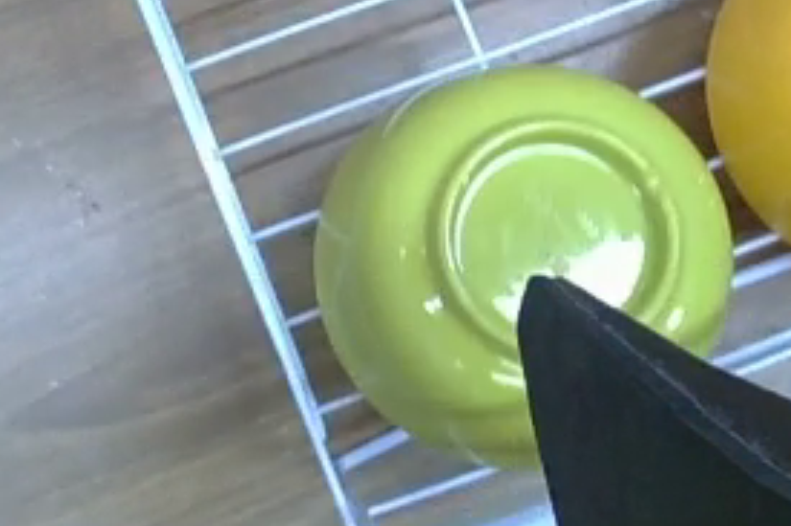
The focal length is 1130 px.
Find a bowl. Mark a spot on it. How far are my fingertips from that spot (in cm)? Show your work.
Where the fingertips would meet: at (200, 305), depth ≈ 14.9 cm
Bowl: at (513, 176), depth ≈ 27.3 cm
Forward = object depth - fingertip depth = 27.3 - 14.9 = 12.4 cm
Right of the fingertips ≈ 7.0 cm
Down from the fingertips ≈ -1.5 cm
Distance = √(forward² + right² + down²) = √(12.4² + 7.0² + (-1.5)²) = 14.3 cm
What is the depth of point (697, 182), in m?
0.28
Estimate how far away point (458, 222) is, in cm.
27.2
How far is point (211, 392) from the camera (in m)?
0.36
